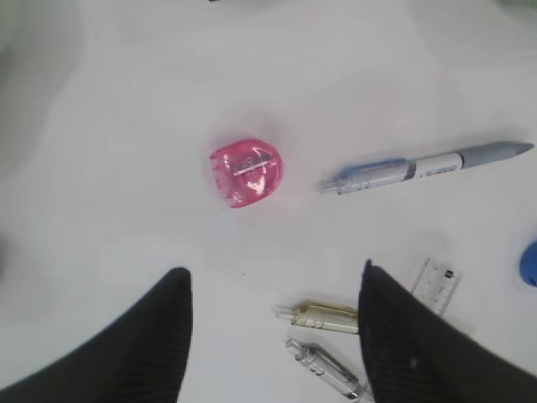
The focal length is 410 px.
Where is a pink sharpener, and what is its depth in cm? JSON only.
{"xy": [247, 168], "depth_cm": 23.6}
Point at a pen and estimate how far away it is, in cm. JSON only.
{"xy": [390, 171], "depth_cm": 25.9}
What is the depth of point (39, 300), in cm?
24.4
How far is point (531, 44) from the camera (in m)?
0.270
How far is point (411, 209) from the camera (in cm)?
27.3
